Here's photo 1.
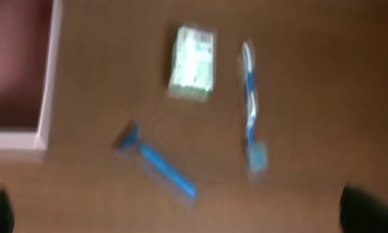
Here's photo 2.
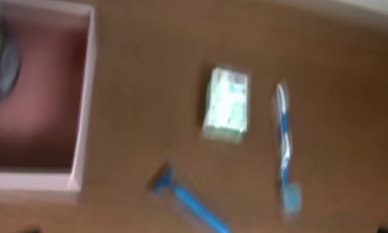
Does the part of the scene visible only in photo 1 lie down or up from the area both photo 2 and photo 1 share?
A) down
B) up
A

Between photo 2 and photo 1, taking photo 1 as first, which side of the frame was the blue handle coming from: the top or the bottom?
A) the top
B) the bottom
A

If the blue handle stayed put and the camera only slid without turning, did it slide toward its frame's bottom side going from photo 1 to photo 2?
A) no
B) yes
A

